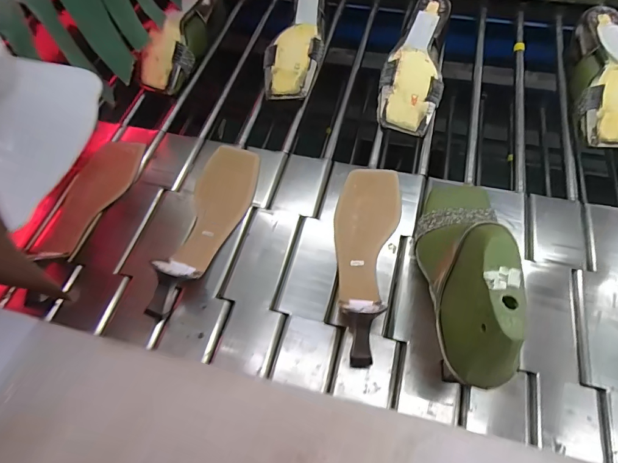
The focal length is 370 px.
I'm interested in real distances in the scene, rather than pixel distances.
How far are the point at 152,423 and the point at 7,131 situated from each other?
0.28m

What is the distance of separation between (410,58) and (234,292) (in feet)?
1.31

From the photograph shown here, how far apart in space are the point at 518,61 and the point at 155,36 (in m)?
0.58

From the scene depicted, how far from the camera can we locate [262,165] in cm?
50.9

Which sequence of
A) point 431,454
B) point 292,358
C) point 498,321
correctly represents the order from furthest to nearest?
1. point 292,358
2. point 431,454
3. point 498,321

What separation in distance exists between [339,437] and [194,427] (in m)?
0.12

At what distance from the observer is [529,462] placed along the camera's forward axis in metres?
0.28

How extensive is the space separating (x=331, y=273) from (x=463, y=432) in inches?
7.82

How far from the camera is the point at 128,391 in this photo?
13.04 inches

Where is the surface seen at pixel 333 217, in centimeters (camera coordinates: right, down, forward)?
(3.1, -1.8, 46.3)

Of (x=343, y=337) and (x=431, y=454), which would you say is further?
(x=343, y=337)

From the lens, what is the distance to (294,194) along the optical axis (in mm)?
485

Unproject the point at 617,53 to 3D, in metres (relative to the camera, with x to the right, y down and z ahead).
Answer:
(0.416, -0.240, 0.495)

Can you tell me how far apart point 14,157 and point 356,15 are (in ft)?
2.49

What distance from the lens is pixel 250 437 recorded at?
11.76 inches

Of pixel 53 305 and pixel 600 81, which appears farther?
pixel 600 81

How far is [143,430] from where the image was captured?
311 mm

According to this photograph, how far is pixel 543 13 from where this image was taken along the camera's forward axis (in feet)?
2.11

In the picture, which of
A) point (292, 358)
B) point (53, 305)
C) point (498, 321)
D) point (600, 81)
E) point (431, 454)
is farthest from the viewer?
point (600, 81)

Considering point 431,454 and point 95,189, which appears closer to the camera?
point 431,454

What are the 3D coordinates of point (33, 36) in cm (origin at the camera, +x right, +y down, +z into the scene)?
(-30.8, -21.8, 40.9)

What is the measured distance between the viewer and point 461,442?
296 mm

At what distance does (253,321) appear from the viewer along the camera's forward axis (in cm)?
40.2
